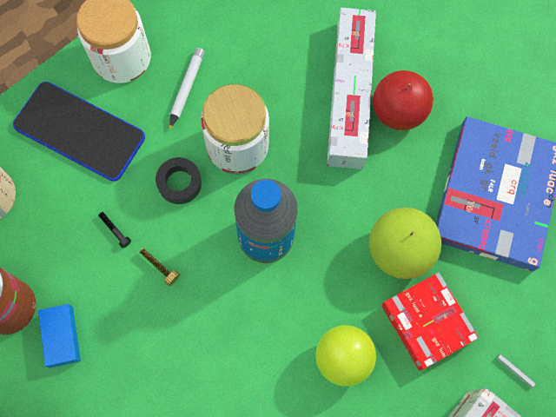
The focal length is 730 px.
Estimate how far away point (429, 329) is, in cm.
83.1
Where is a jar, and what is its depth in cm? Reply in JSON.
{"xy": [114, 39], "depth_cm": 85.1}
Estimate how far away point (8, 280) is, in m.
0.769
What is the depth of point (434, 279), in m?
0.848
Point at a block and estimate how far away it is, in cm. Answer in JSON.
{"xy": [59, 335], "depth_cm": 82.8}
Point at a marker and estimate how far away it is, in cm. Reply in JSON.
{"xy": [186, 86], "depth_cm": 93.1}
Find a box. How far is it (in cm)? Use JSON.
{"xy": [352, 89], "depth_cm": 90.3}
